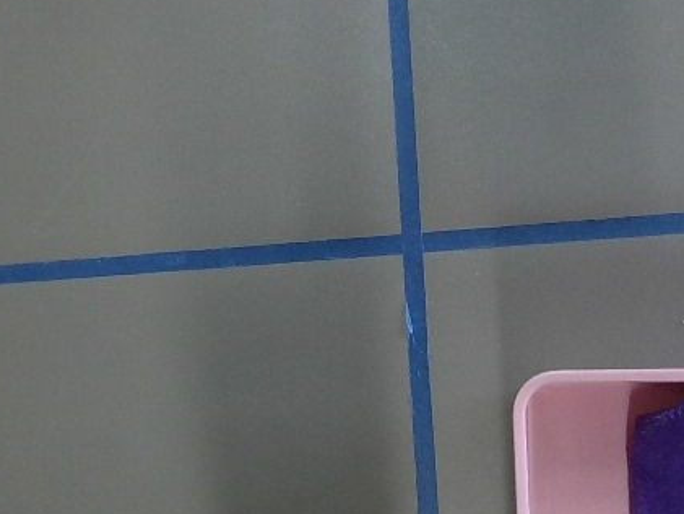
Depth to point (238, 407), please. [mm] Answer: 380 millimetres from the camera.
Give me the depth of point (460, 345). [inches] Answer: Approximately 14.3 inches.
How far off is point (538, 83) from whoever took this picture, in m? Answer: Point (538, 83) sits about 0.368 metres away.
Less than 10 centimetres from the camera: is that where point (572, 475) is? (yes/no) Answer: No
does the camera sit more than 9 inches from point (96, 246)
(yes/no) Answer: Yes
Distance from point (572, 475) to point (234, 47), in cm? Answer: About 27.3 centimetres apart.
